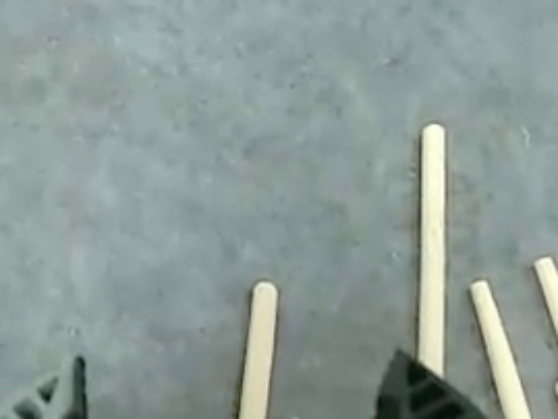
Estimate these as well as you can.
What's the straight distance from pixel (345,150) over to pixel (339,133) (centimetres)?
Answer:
0.4cm.
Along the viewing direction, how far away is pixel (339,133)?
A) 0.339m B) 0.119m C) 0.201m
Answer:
C
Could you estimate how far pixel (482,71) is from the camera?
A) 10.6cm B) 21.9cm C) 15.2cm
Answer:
B
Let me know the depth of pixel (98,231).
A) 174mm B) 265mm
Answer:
A
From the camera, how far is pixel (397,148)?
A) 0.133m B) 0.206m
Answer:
B
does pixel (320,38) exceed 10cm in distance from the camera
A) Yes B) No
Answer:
A
